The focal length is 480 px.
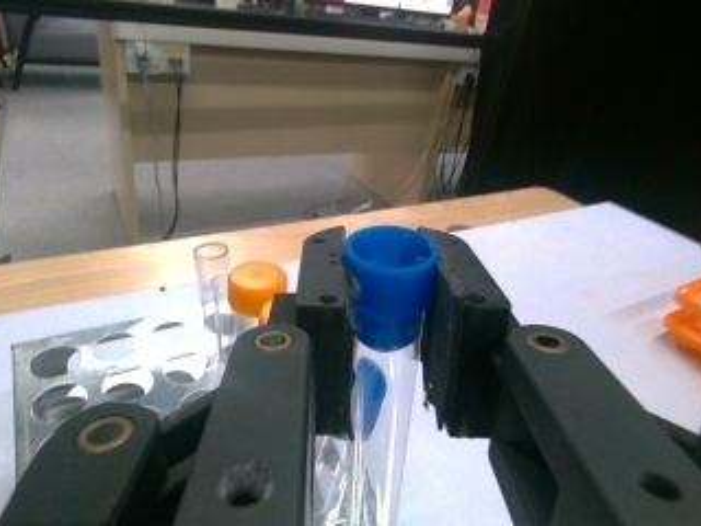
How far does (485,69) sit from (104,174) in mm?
1670

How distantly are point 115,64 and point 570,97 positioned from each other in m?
1.312

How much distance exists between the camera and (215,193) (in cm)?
205.5

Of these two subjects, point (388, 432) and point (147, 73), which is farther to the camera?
point (147, 73)

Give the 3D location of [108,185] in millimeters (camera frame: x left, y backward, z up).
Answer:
(1049, -2012, 337)

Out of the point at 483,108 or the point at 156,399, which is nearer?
the point at 156,399

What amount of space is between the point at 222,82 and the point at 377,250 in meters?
1.489

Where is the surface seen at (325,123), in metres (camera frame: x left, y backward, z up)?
(0.092, -1.687, 0.494)

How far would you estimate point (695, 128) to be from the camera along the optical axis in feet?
3.614

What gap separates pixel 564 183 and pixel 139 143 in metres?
1.284

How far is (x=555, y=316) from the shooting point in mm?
406

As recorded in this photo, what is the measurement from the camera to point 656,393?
0.343 m

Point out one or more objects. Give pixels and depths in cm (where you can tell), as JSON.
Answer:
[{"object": "rack", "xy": [86, 371], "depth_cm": 18.4}, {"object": "orange-capped tube", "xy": [257, 288], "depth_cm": 15.9}, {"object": "blue cap", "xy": [391, 272]}, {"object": "uncapped clear tube", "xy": [211, 268]}]

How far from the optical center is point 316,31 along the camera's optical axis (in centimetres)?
129.1

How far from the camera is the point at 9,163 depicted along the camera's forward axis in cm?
208.0

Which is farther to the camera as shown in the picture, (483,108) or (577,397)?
(483,108)

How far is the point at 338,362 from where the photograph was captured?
80mm

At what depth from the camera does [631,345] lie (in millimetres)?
388
